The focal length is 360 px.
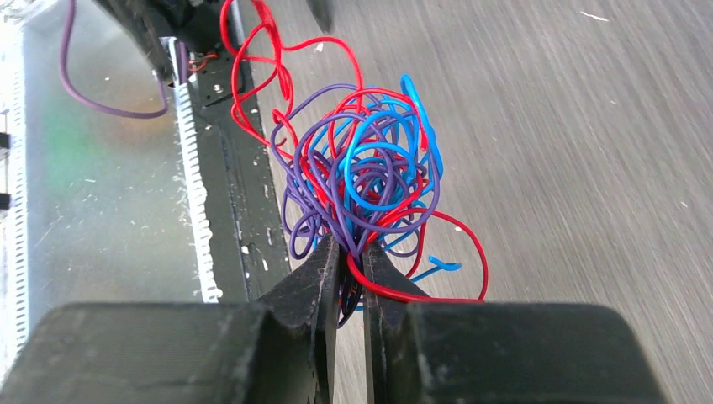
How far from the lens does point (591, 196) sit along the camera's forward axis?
32.3cm

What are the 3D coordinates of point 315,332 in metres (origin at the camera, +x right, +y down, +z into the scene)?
(-0.008, 0.025, 0.071)

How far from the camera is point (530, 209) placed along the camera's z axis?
0.339 meters

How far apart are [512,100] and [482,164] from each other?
0.070 m

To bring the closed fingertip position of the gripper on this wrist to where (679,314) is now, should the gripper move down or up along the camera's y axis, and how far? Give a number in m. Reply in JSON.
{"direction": "down", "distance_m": 0.072}

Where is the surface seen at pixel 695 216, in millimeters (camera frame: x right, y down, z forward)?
(276, 11, 295)

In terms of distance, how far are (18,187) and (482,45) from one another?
0.767m

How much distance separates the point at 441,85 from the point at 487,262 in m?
0.190

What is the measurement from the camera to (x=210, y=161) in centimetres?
47.9

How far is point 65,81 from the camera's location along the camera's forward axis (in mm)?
614

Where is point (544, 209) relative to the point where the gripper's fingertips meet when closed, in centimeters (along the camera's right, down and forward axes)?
(17.5, -1.1, 18.5)

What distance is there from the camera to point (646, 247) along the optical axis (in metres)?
0.303

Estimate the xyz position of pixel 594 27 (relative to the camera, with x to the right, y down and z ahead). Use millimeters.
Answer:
(225, -168, 343)

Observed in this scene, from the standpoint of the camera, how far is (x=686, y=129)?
1.004 feet

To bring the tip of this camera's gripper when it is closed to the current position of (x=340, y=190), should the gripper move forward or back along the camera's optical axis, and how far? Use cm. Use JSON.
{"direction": "back", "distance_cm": 2.4}

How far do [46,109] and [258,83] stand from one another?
44.1 centimetres

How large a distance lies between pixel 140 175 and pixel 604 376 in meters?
0.595

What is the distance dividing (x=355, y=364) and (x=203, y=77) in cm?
41.9

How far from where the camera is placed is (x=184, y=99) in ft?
1.682

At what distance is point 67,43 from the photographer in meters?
0.634

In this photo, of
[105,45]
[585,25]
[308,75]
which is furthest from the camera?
[105,45]

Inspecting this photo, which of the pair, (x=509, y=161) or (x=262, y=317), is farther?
(x=509, y=161)

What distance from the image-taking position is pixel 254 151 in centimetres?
45.9

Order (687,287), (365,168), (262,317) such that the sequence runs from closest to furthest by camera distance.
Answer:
1. (262,317)
2. (365,168)
3. (687,287)

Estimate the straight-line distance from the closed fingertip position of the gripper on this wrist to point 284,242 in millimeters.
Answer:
289

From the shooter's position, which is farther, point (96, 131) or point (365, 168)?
point (96, 131)

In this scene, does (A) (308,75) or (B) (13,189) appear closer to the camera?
(A) (308,75)
